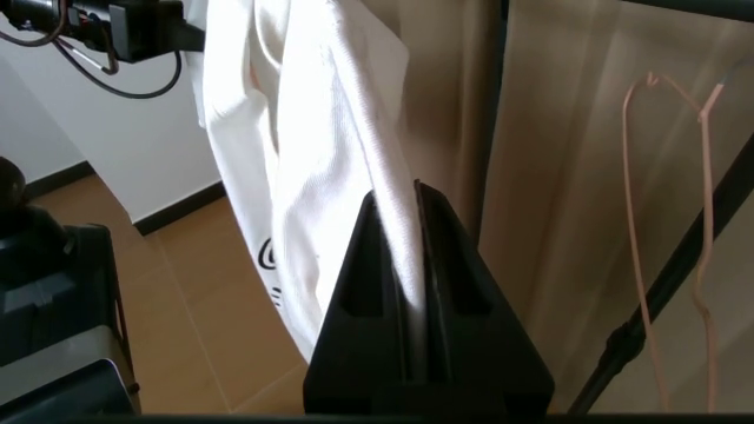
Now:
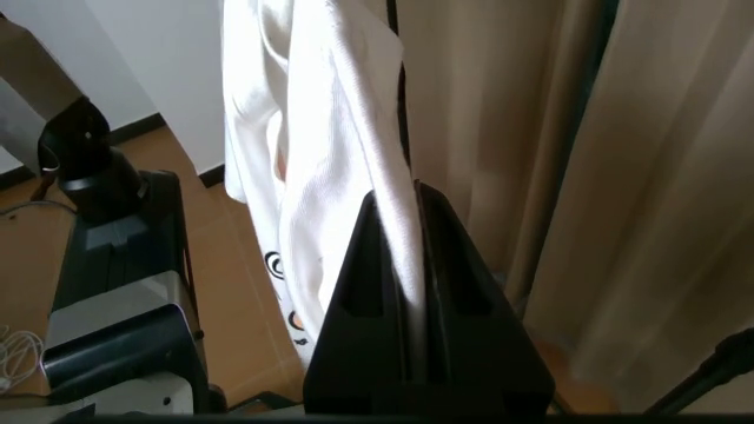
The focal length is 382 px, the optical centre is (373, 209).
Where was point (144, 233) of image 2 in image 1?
[71, 290]
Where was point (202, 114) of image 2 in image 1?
[134, 162]
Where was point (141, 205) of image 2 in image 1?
[68, 261]
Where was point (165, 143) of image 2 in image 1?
[94, 192]
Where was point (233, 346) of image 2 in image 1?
[177, 402]
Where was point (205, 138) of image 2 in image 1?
[139, 185]
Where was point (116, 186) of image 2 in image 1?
[39, 244]
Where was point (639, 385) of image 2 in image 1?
[573, 389]
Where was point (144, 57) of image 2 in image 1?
[68, 106]
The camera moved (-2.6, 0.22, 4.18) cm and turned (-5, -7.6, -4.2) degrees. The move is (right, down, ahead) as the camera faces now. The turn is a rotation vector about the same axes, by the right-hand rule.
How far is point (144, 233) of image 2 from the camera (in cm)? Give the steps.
In image 1: (71, 290)
Lens distortion: small
With the camera's turn undone = (71, 290) rotated by (5, 7.6, 4.2) degrees = (145, 232)
Disparity in x = 145 − 144 = 1 px, too small to triangulate
Depth by eye ≈ 48.2 cm
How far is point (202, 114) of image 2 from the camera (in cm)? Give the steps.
In image 1: (134, 162)
Lens distortion: small
With the camera's turn undone = (134, 162) rotated by (5, 7.6, 4.2) degrees = (201, 117)
Disparity in y = 117 − 114 = 3 px, too small to triangulate
Depth by eye ≈ 163.0 cm
